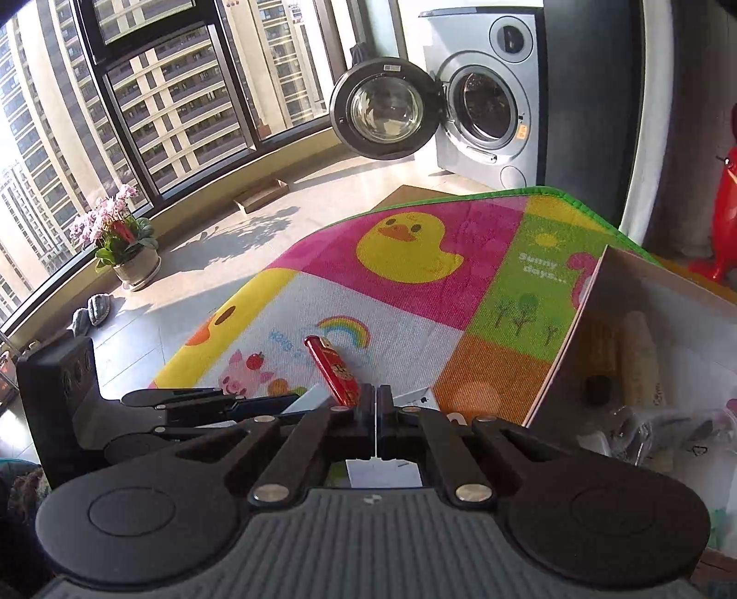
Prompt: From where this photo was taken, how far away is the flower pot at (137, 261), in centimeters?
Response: Around 139.8 cm

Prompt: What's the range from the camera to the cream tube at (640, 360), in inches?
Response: Around 7.8 in

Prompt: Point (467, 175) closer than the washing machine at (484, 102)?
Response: Nope

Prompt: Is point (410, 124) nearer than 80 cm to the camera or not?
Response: Nope

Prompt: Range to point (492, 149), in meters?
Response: Around 1.276 m

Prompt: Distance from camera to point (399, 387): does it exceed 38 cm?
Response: Nope

